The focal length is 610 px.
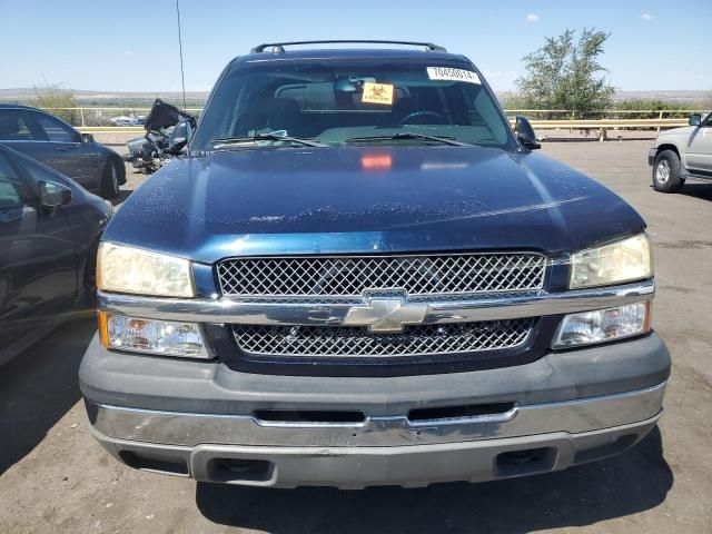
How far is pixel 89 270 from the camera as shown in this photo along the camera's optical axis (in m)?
4.67

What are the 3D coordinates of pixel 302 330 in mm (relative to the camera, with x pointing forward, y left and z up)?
(2086, 184, -219)

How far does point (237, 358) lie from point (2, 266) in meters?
2.26

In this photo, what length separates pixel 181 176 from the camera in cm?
277

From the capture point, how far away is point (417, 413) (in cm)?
204

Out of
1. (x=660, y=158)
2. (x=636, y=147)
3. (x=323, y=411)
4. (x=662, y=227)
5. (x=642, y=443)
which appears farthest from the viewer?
(x=636, y=147)

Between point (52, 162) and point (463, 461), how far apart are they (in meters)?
8.55

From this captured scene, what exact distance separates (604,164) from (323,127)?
50.2 ft

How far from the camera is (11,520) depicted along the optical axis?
102 inches

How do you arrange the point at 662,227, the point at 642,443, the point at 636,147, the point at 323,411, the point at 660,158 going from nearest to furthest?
the point at 323,411
the point at 642,443
the point at 662,227
the point at 660,158
the point at 636,147

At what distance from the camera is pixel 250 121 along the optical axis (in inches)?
138

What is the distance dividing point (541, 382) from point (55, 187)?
3.62m

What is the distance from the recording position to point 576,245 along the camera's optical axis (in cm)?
213

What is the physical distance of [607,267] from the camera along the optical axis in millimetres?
2191

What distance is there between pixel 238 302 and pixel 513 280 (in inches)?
36.8

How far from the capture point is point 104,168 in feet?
33.4

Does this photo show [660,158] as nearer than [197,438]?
No

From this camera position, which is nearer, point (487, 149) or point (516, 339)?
point (516, 339)

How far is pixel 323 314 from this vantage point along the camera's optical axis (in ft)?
6.57

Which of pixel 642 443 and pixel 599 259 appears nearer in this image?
pixel 599 259

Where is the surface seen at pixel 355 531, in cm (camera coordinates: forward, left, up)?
(248, 0, -107)

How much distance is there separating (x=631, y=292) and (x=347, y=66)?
231 cm

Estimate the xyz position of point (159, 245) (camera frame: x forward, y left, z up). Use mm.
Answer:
(2098, 675, 75)
